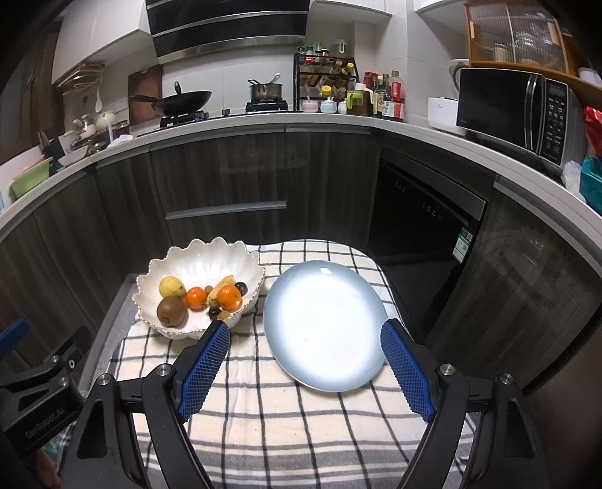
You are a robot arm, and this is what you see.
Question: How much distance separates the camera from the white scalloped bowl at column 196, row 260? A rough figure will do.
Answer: 54 cm.

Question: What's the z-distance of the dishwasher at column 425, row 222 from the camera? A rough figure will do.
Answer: 65 cm.

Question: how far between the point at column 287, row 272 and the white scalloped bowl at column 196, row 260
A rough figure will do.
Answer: 24 cm.

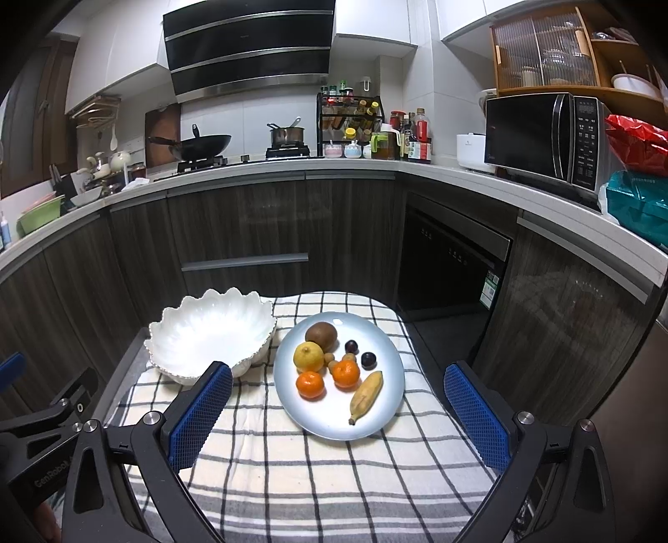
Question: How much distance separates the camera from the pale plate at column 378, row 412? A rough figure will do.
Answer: 37 cm.

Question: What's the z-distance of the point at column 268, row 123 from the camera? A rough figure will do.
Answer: 125 cm.

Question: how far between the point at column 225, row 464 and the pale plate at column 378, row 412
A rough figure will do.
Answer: 25 cm.

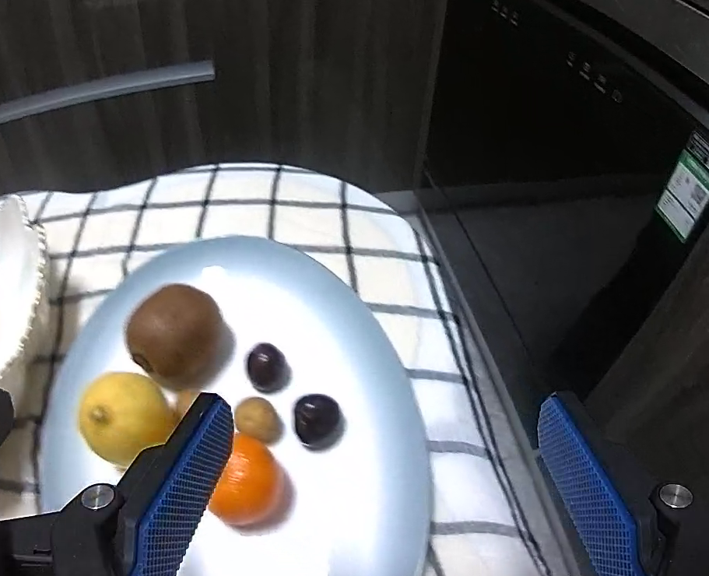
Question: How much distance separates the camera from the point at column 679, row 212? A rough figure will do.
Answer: 33 cm.

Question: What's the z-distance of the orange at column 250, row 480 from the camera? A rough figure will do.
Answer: 22 cm.

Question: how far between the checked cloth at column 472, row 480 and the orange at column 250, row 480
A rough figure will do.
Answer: 13 cm.

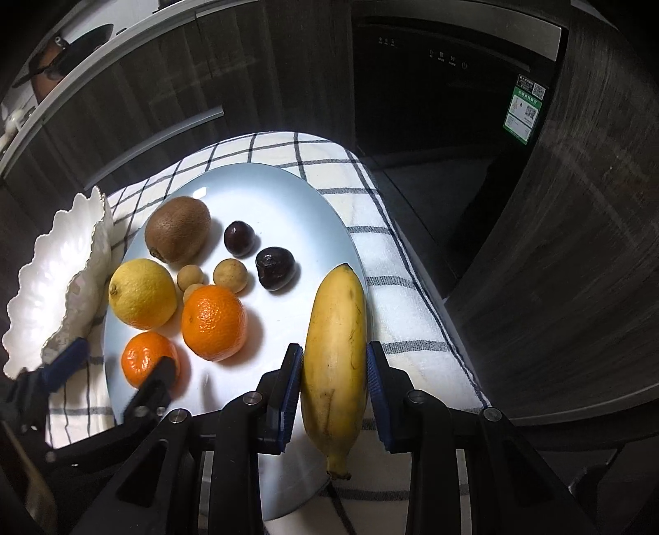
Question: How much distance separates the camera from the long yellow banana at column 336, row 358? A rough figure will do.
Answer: 10 cm.

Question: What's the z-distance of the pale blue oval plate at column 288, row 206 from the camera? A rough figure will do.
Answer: 22 cm.

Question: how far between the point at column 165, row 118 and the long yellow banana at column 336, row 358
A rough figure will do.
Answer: 84 cm.

